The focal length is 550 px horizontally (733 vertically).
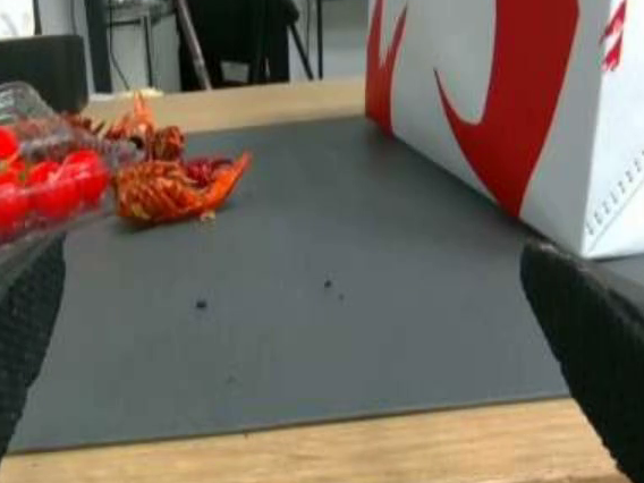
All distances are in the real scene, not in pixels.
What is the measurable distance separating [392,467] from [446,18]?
0.242 metres

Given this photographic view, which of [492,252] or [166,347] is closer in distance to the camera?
[166,347]

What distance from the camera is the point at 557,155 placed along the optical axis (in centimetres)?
28.2

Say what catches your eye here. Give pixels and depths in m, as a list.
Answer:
- bag (604, 22): 0.249 m
- shell (175, 185): 0.338 m

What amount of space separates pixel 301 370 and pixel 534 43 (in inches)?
6.83

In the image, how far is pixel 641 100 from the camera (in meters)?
0.262

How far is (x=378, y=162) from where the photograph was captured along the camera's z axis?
432mm

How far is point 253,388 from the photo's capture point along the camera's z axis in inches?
8.07

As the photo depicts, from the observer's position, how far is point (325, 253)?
299mm

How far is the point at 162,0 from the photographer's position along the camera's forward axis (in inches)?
98.77

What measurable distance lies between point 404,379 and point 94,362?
4.90 inches

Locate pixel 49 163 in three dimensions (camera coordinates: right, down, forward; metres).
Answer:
(-0.180, -0.038, 0.340)

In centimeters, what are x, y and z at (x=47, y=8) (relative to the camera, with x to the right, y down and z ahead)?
(-52.0, -33.1, 97.1)

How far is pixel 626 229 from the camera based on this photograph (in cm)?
27.8

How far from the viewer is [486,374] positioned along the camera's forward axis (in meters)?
0.211

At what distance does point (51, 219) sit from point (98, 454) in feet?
0.643

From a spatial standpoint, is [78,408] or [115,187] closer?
[78,408]

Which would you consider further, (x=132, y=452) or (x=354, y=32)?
(x=354, y=32)
